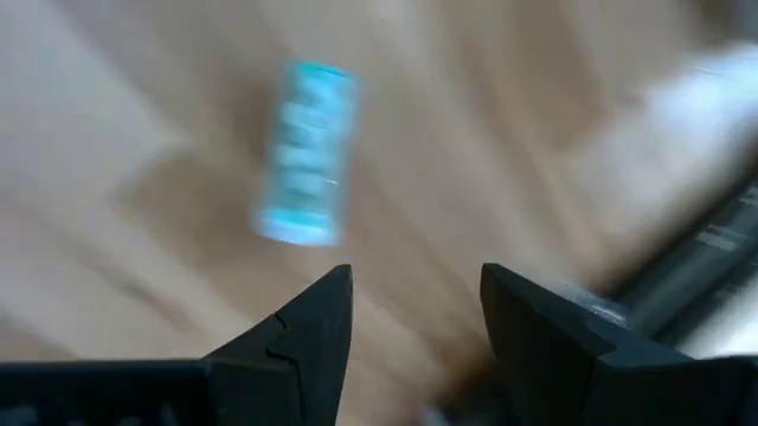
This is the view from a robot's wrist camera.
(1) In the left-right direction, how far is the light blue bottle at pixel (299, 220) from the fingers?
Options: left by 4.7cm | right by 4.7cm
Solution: left by 4.7cm
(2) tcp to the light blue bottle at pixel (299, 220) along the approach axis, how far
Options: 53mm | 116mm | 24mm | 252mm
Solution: 53mm
